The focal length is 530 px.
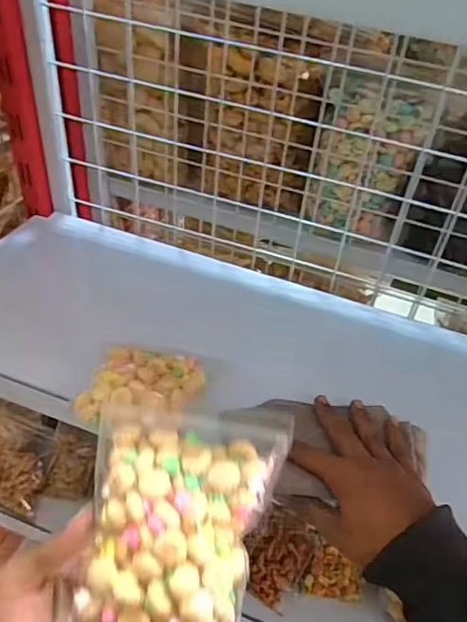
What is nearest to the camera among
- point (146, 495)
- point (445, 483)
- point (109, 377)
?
point (146, 495)

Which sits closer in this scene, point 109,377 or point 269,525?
point 109,377

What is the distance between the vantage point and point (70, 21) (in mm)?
667

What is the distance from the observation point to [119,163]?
0.787 meters

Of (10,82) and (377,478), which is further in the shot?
(10,82)

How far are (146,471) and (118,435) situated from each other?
35mm

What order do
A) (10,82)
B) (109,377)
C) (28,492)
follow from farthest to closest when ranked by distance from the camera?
(28,492) → (10,82) → (109,377)

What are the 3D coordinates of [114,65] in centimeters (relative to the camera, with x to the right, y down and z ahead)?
(-14.9, -30.8, 70.8)

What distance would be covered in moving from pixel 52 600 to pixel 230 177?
577 mm

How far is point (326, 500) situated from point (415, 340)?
28.4 centimetres

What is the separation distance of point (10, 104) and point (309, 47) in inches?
13.49

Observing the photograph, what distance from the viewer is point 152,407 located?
1.401 ft

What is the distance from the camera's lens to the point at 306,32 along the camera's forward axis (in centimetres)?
58.2

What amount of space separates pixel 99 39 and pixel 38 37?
0.102m

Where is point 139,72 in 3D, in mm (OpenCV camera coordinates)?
(-115, -292, 692)

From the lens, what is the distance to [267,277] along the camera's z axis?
0.650 meters

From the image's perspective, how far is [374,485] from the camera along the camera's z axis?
37.9cm

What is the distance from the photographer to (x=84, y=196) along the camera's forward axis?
82.5cm

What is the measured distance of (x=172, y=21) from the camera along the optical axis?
65.9cm

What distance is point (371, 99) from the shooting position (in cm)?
61.0

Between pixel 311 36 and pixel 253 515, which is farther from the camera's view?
pixel 311 36

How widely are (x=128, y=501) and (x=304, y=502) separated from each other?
0.550ft

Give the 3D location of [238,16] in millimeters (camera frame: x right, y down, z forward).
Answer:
(6, -323, 620)
